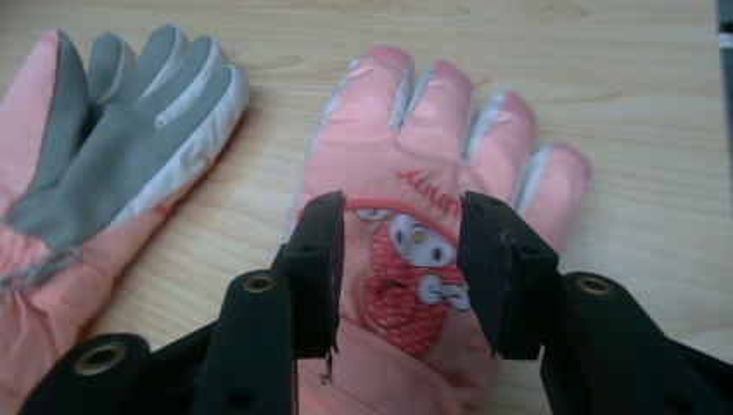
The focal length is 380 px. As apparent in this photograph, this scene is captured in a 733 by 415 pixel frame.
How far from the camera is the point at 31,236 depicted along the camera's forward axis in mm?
154

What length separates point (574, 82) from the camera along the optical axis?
0.637 feet

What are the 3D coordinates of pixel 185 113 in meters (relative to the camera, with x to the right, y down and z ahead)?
(-0.094, -0.049, 0.195)

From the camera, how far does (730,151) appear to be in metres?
0.162

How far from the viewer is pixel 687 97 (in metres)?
0.178

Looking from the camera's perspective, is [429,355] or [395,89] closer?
[429,355]

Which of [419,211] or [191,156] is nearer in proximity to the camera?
[419,211]

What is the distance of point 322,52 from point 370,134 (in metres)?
0.107

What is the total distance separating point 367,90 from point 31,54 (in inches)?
6.53

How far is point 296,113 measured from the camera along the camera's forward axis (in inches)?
8.55

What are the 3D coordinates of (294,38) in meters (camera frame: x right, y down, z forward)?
(-0.048, -0.113, 0.252)

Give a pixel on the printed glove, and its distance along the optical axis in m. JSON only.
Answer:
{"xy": [433, 251], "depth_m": 0.127}

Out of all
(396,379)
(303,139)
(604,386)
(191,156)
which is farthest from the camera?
(303,139)

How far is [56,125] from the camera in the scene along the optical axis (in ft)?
0.578

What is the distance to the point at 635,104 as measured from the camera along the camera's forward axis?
18.1 centimetres

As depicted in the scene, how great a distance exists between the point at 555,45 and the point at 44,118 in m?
0.264

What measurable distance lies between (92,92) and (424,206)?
0.210 metres

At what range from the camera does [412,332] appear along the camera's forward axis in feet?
0.383
